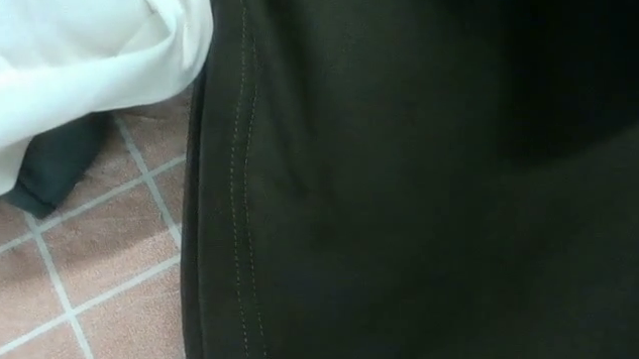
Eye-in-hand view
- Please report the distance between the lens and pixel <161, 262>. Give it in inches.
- Close to 14.1 in.
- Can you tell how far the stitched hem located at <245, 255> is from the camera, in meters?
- The camera is 0.342 m from the stitched hem located at <245, 255>.
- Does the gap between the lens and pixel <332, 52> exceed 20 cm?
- yes
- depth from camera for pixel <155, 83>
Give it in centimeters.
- Maybe 31.6 cm.
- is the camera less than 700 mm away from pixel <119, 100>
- yes
